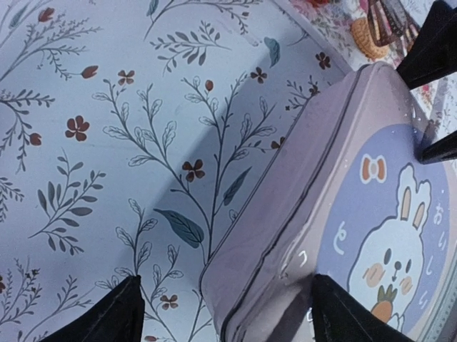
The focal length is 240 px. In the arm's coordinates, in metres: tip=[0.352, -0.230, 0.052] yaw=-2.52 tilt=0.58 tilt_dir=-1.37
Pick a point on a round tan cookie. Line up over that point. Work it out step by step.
Round tan cookie: at (359, 28)
Spot straight below the gripper: (220, 280)
Error right in the picture ≈ 0.149 m
Error up in the picture ≈ 0.196 m
Picture right, in the arm's axes = (cos(yaw), sin(yaw)) = (cos(-2.52), sin(-2.52)) = (-0.813, -0.582)
Picture up, in the arm's axes = (-sin(yaw), cos(yaw)) = (0.582, -0.813)
Move = error right × picture right + error up × picture up = 0.149 × (-0.813, -0.582) + 0.196 × (0.582, -0.813) = (-0.007, -0.246) m
Target = tip + move = (0.352, -0.230) + (-0.007, -0.246) = (0.345, -0.476) m
Length of the move = √((-0.007)² + (-0.246)²) = 0.246 m
Already lined up (within 0.02 m)? 0.246 ≥ 0.02, so no
